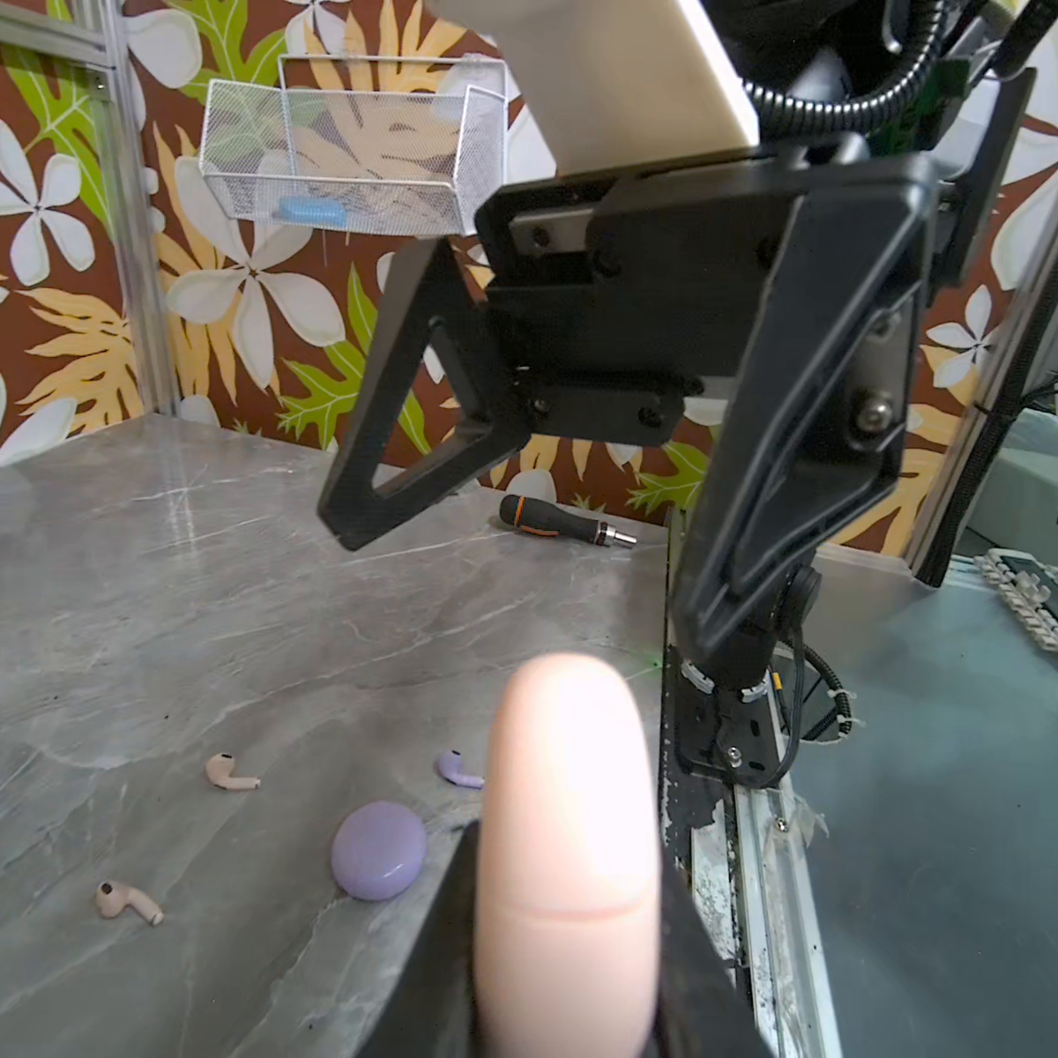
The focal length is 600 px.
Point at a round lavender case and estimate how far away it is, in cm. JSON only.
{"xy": [379, 862], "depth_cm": 30.9}
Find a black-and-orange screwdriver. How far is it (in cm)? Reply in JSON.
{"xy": [555, 521], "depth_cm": 65.2}
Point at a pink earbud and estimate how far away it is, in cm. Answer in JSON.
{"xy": [222, 771], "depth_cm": 35.5}
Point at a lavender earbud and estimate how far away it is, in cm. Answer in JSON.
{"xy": [454, 772], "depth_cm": 37.9}
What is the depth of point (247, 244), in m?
0.75
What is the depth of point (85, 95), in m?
0.67
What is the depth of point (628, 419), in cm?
17.6
